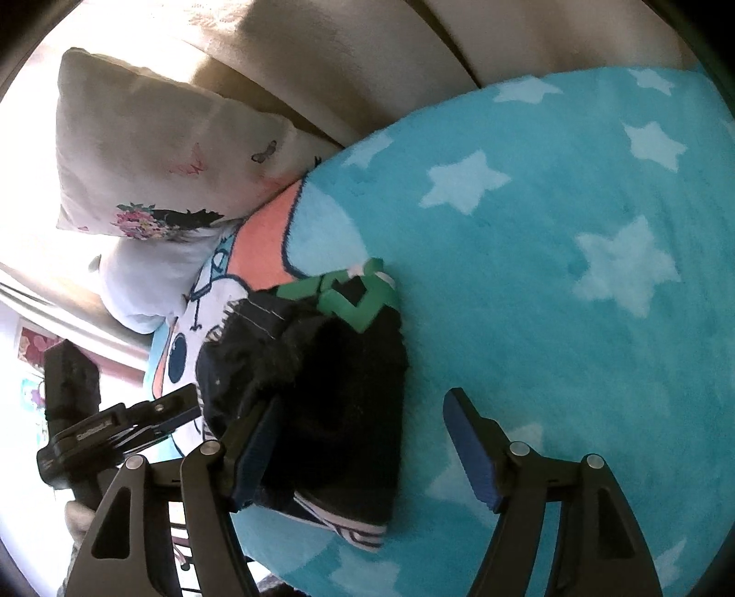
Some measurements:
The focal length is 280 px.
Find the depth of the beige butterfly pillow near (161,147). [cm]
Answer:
17.5 cm
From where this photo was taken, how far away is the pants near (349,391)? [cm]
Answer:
12.2 cm
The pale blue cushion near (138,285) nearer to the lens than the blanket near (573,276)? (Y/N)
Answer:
N
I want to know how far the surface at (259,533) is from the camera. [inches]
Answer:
6.7 in
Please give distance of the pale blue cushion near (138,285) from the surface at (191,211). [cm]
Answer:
23.0 cm
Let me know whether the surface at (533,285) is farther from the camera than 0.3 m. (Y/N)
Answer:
N
